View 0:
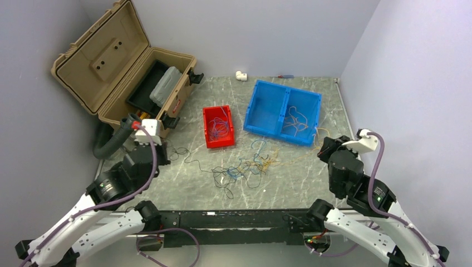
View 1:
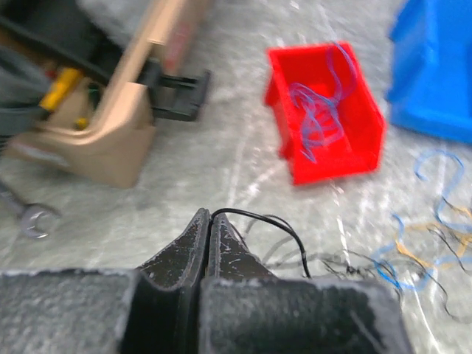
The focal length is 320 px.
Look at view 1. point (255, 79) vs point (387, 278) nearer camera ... Point (387, 278).
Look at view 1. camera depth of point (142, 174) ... 42.8cm.
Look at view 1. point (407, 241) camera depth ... 42.5cm.
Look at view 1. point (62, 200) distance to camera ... 40.3cm.
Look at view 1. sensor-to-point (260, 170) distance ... 44.5cm.
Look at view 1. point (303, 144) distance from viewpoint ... 46.1cm.
